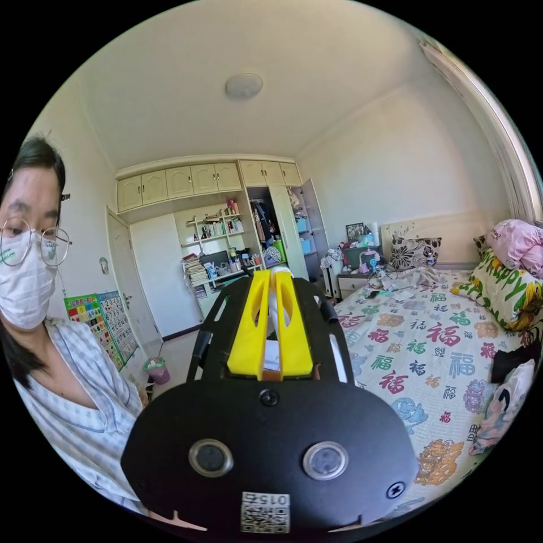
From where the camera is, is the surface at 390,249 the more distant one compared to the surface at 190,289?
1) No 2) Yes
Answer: 1
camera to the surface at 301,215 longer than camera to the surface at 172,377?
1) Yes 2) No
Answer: 1
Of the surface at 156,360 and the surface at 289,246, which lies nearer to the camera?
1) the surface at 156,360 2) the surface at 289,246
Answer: 1
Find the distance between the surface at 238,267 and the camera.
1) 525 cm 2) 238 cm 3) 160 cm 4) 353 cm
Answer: 2
